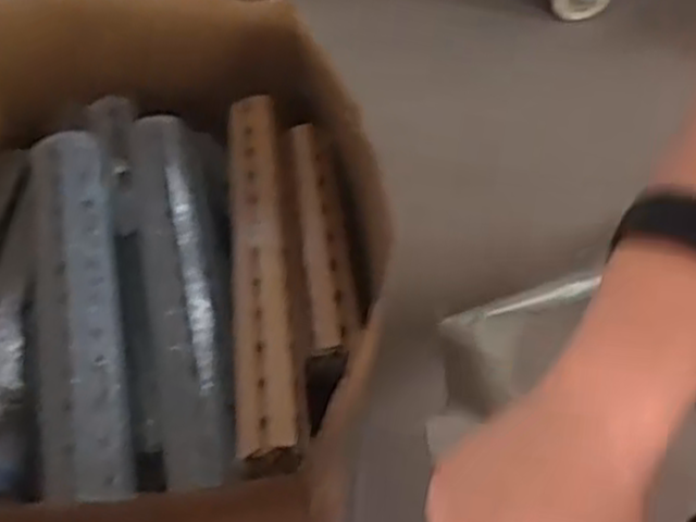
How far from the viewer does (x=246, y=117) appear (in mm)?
1314

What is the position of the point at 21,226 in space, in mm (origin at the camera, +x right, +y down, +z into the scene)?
(-438, -46, 1183)

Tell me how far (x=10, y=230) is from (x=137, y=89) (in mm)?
292

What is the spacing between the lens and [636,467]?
0.317 meters

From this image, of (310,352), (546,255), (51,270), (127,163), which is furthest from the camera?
(546,255)

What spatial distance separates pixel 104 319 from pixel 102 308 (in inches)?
0.60

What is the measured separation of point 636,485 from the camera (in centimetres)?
31.4

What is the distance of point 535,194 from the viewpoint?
75.29 inches

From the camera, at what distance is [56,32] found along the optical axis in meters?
1.244

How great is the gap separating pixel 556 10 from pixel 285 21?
49.23 inches

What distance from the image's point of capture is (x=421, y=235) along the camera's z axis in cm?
194.7

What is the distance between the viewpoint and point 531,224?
194.1 cm

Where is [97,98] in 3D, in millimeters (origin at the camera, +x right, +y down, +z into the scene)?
(-392, -255, 1375)

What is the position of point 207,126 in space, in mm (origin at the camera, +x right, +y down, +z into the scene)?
(-218, -208, 1350)

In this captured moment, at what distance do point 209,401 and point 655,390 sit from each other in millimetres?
718

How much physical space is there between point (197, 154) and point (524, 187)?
0.875m

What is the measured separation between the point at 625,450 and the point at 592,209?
1.648 meters

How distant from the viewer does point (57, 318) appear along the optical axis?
107.3cm

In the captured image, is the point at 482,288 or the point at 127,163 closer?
the point at 127,163

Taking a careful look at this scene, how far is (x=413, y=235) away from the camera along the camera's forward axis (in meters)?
1.948

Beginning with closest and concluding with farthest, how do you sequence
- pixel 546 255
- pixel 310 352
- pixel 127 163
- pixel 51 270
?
pixel 310 352 < pixel 51 270 < pixel 127 163 < pixel 546 255

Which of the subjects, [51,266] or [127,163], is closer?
[51,266]

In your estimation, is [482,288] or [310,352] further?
[482,288]
